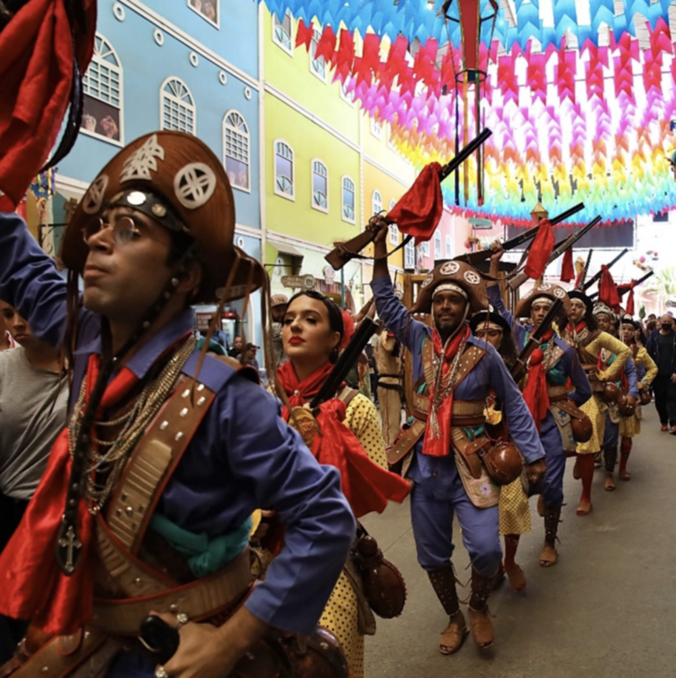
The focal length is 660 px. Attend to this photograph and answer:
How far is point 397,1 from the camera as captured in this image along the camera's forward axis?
7168 mm

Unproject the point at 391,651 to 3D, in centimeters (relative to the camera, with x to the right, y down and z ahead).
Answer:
(29, 170, 360)

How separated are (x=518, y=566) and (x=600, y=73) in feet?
23.1

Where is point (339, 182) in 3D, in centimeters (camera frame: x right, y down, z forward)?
(4, -410, 1736)

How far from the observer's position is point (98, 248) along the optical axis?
135cm

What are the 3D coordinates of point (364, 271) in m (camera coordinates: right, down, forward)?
(0.75, -1.89, 18.45)

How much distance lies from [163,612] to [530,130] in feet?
40.1

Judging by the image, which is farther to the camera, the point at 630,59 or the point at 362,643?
the point at 630,59

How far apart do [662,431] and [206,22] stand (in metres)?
10.8

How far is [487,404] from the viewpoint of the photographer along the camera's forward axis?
14.3 feet

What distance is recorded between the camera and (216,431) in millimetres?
1304

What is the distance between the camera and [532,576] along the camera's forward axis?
473 centimetres

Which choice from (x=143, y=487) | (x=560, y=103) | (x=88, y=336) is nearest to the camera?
(x=143, y=487)

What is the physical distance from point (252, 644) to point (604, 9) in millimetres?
7783

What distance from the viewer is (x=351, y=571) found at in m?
2.52

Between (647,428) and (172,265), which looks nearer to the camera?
(172,265)

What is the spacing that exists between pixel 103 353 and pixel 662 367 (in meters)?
11.6

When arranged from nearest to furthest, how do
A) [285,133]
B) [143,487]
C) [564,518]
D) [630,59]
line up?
[143,487], [564,518], [630,59], [285,133]

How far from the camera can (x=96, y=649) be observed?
4.51 ft

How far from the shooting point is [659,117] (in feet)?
36.4

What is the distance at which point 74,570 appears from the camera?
49.6 inches

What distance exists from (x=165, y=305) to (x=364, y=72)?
28.9ft

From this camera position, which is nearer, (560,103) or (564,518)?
(564,518)
